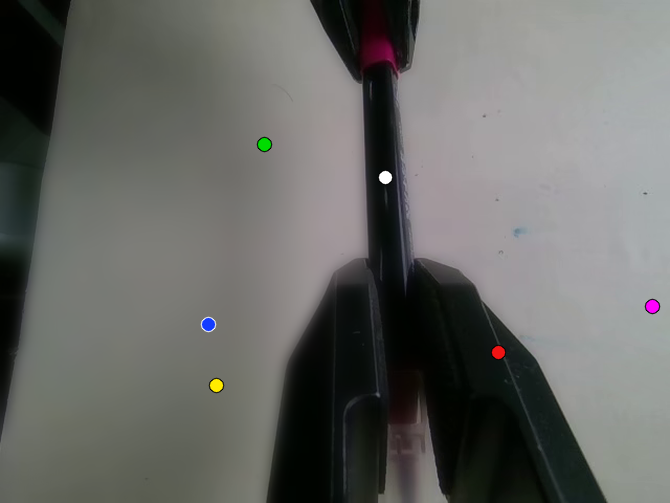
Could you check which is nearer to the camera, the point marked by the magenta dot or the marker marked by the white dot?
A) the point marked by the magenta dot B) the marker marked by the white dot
B
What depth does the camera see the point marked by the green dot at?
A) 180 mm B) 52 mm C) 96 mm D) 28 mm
A
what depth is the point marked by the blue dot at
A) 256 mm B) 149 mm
B
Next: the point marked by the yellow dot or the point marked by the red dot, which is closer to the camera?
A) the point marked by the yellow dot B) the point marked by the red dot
B
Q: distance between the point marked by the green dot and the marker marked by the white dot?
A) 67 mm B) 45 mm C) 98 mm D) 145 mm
C
